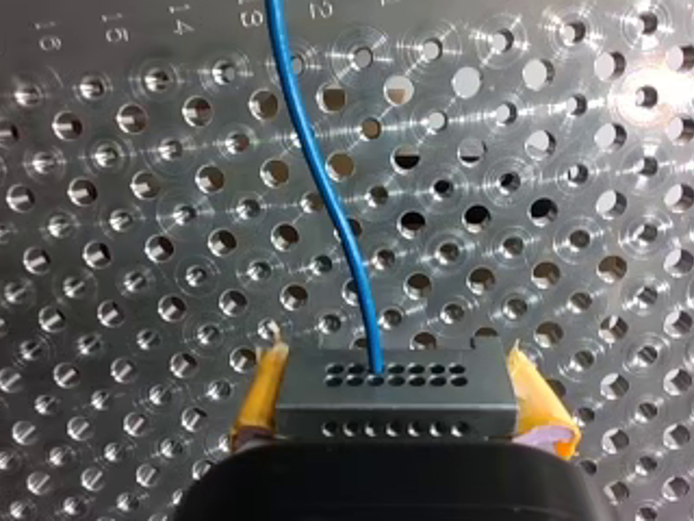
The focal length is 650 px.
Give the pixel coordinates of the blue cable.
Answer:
[330,205]

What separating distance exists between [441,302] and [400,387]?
0.321ft

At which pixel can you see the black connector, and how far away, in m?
[395, 391], 0.111 m

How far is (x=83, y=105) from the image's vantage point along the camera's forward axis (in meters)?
0.202

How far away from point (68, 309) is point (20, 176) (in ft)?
0.144

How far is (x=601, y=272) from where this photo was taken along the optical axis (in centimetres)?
20.1

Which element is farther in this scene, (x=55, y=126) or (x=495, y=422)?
(x=55, y=126)

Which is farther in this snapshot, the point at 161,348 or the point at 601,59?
the point at 161,348

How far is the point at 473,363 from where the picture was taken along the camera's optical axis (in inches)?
4.54

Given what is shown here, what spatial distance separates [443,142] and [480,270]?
0.042 meters

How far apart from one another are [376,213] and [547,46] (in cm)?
6.9

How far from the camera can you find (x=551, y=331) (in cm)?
20.7

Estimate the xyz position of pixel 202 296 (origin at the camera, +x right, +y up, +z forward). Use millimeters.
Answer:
(-46, -12, 214)

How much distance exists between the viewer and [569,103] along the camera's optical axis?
19.0 cm

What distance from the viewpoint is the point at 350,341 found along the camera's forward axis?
0.213 metres

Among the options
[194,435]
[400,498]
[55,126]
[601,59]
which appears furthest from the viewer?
[194,435]

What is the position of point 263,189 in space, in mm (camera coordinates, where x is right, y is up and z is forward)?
(-25, 22, 203)

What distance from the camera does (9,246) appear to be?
215 mm

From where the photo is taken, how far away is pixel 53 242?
0.701ft
